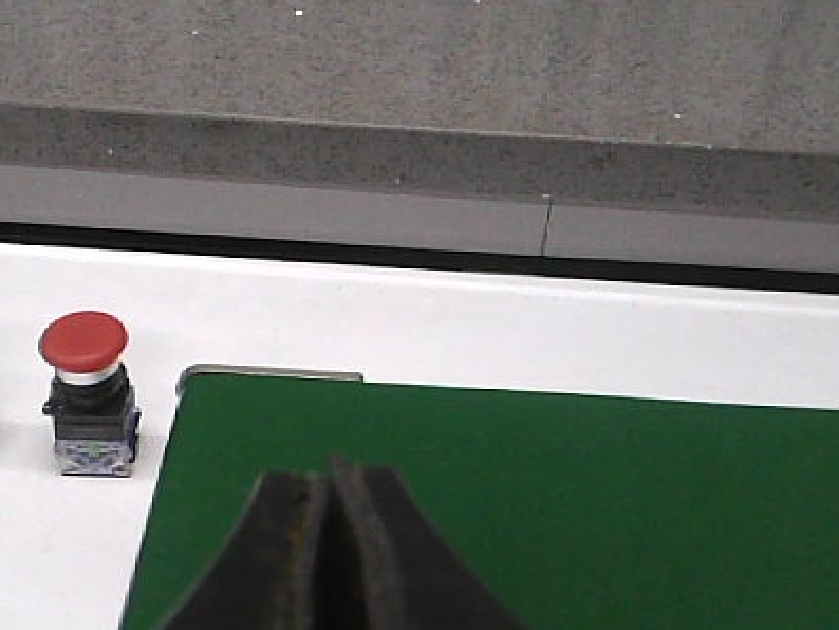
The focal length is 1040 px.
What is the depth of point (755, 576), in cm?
37.2
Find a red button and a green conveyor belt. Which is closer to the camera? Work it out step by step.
Red button: at (87, 341), depth: about 46.1 cm
Green conveyor belt: at (776, 569), depth: about 37.4 cm
Compare the depths: 37.4 < 46.1
Closer: green conveyor belt
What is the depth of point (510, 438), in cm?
42.3
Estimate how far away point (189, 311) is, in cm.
60.0
